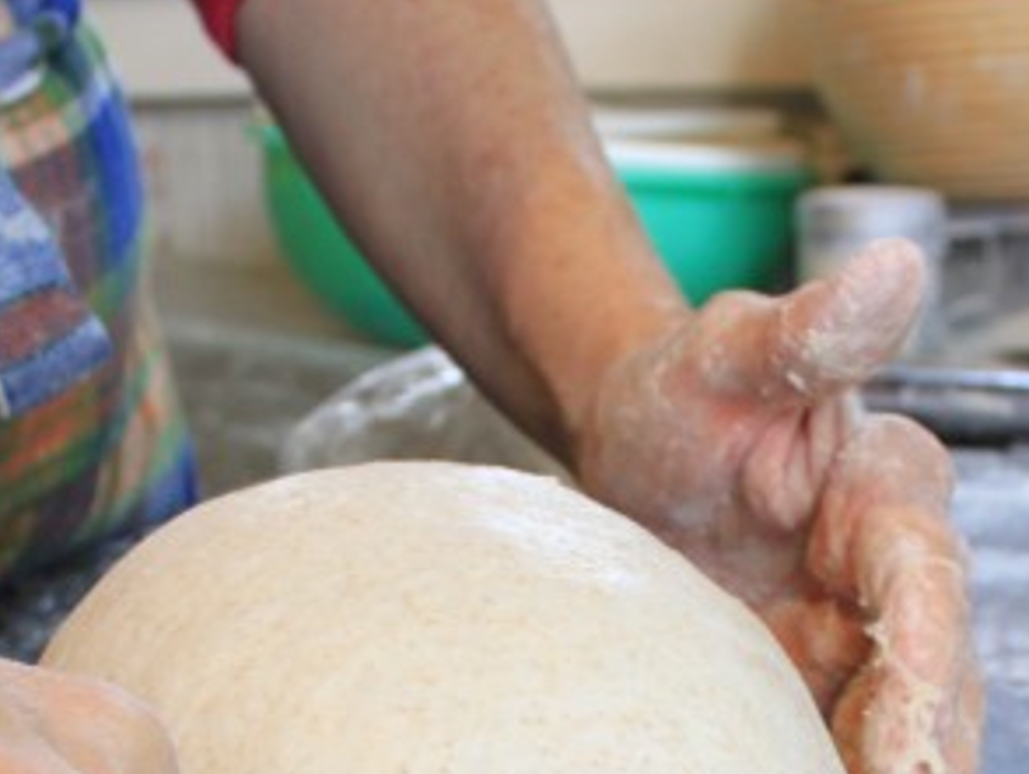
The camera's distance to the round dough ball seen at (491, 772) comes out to 75.8 centimeters.
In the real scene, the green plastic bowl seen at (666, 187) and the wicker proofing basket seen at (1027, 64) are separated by 19.7 centimeters, point to point.
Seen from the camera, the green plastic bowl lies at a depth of 171.9 centimeters.
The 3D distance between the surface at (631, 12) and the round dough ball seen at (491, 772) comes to 132.8 centimeters.
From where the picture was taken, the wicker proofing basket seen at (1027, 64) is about 162.7 centimeters away.
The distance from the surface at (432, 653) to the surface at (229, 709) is 4.8 centimeters.
